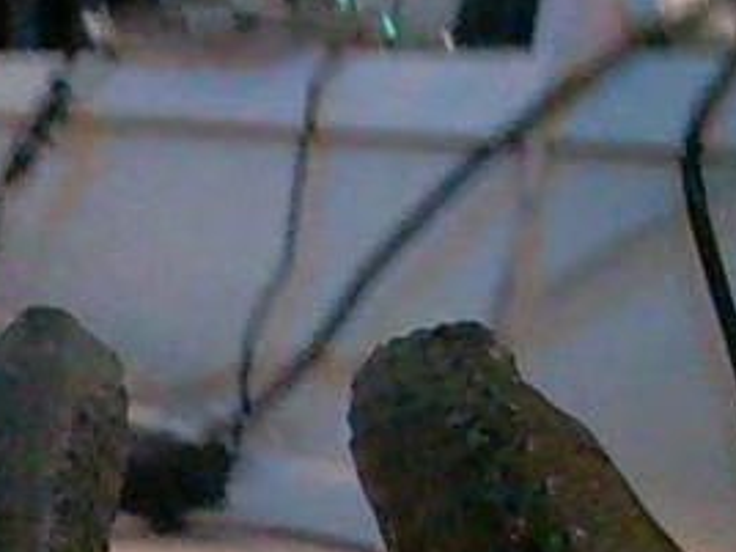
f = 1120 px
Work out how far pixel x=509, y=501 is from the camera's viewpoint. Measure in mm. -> 76
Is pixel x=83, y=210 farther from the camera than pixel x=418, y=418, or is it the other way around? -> pixel x=83, y=210
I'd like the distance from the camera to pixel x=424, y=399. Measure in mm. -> 93
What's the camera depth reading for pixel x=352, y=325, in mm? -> 505
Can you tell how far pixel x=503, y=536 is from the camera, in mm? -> 74
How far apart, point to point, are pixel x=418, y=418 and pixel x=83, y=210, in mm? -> 534
